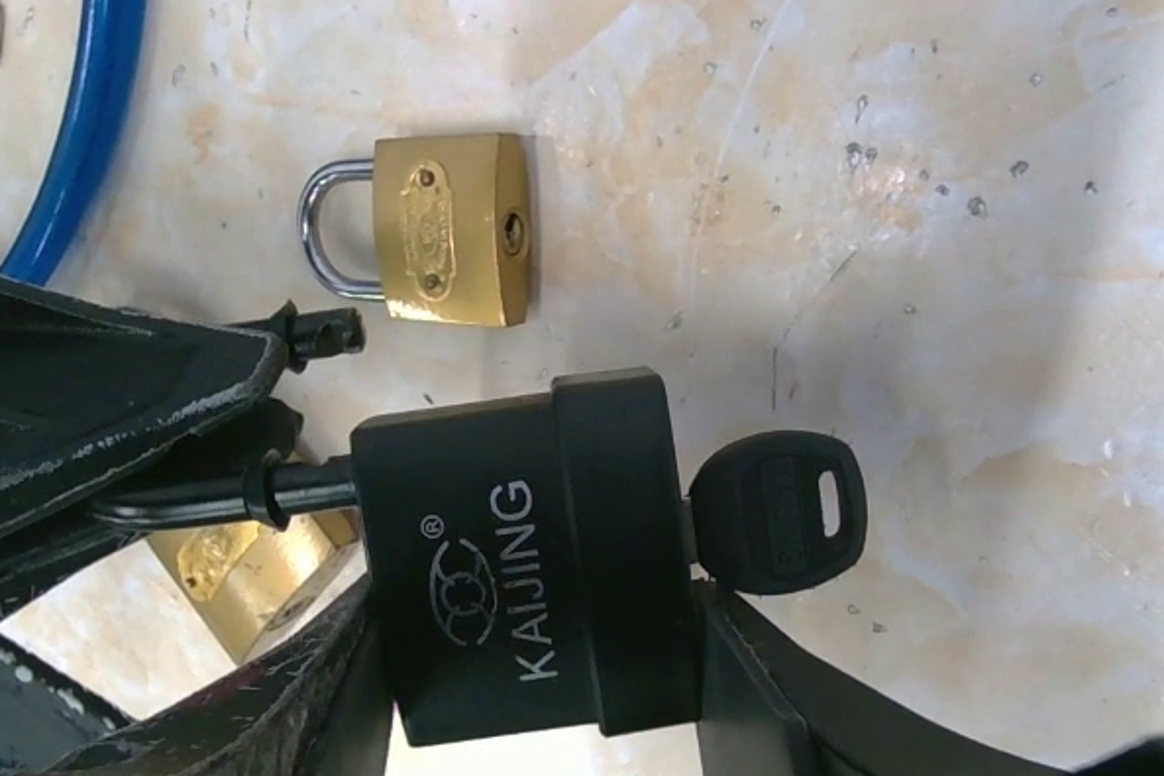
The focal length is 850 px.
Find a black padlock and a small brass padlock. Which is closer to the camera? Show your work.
Black padlock: at (519, 490), depth ≈ 12.4 cm
Small brass padlock: at (448, 179), depth ≈ 16.5 cm
Depths: 12.4 < 16.5
Closer to the camera: black padlock
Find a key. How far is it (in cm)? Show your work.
Position in the image: (772, 549)
Edge pixels: (768, 432), (790, 592)
Apparent size = √((790 - 768)² + (592 - 432)²) = 162 px
Physical size ≈ 2.6 cm
Depth = focal length · physical size / apparent size = 850 · 2.6 / 162 = 13.6 cm
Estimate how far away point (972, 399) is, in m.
0.140
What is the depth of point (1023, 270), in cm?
13.1
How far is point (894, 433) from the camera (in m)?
0.147
